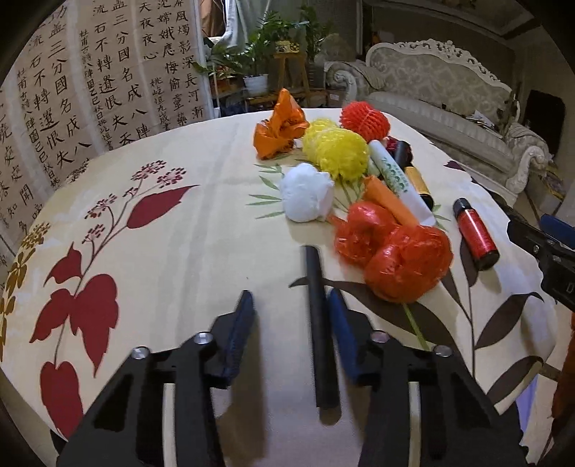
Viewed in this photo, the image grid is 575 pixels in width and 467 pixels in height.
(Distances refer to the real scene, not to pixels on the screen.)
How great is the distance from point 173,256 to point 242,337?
9.5 cm

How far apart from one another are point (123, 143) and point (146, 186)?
0.819 meters

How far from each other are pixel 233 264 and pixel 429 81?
2292 mm

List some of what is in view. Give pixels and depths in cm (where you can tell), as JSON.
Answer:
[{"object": "white tube", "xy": [395, 176], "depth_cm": 16.4}, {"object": "thin black stick", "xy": [320, 323], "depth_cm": 11.0}, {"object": "red foam net", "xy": [365, 120]}, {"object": "crumpled red plastic bag", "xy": [395, 252], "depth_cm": 10.4}, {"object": "orange bag", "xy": [280, 126], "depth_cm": 23.3}, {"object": "white paper ball", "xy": [307, 198], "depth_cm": 15.2}]

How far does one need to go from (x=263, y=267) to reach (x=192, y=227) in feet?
0.246

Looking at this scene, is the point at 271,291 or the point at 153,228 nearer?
the point at 271,291

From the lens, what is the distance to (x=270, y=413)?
8.3cm

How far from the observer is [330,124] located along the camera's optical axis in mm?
201

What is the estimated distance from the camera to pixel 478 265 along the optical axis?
12.6cm

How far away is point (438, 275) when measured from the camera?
98 millimetres

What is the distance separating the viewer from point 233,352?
0.074m

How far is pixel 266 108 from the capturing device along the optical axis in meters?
1.277

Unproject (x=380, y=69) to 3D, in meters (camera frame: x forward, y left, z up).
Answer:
(1.521, -0.880, 1.681)

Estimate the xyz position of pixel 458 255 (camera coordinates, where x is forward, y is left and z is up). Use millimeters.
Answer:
(140, -136, -12)

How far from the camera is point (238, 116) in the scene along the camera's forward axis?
1.249 ft

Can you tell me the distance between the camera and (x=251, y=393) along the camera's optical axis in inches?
3.56

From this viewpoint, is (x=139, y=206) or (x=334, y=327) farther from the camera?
(x=139, y=206)
